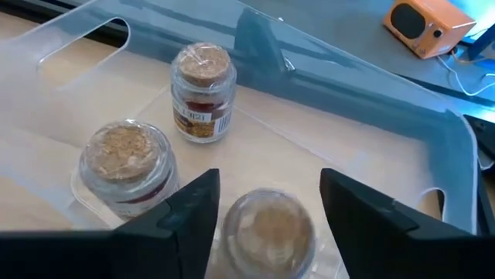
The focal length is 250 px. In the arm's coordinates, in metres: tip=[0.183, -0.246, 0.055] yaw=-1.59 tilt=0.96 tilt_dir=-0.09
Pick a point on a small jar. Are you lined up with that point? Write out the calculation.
Small jar: pixel (267, 239)
Going straight down, the gripper lands at: (253, 222)
Error right in the image ~ -0.004 m
Error up in the image ~ -0.025 m
Image right, in the arm's axes = (cos(yaw), sin(yaw)) = (cos(-1.59), sin(-1.59)) = (-0.019, -1.000)
Image up, in the arm's axes = (-sin(yaw), cos(yaw)) = (1.000, -0.019)
Move = error right * image right + error up * image up = -0.004 * (-0.019, -1.000) + (-0.025) * (1.000, -0.019) = (-0.025, 0.004) m
New position = tip + move = (0.183, -0.246) + (-0.025, 0.004) = (0.158, -0.242) m
Distance to move = sqrt((-0.025)**2 + 0.004**2) = 0.025 m
Lined up (within 0.02 m)? 0.025 >= 0.02, so no
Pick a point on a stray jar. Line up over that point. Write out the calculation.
Stray jar: pixel (203, 73)
Going straight down, the gripper lands at: (253, 222)
Error right in the image ~ -0.035 m
Error up in the image ~ 0.059 m
Image right, in the arm's axes = (cos(yaw), sin(yaw)) = (cos(-1.59), sin(-1.59)) = (-0.019, -1.000)
Image up, in the arm's axes = (-sin(yaw), cos(yaw)) = (1.000, -0.019)
Move = error right * image right + error up * image up = -0.035 * (-0.019, -1.000) + 0.059 * (1.000, -0.019) = (0.060, 0.034) m
New position = tip + move = (0.183, -0.246) + (0.060, 0.034) = (0.243, -0.212) m
Distance to move = sqrt(0.060**2 + 0.034**2) = 0.069 m
Lined up to begin with (within 0.02 m)? 0.069 >= 0.02, so no
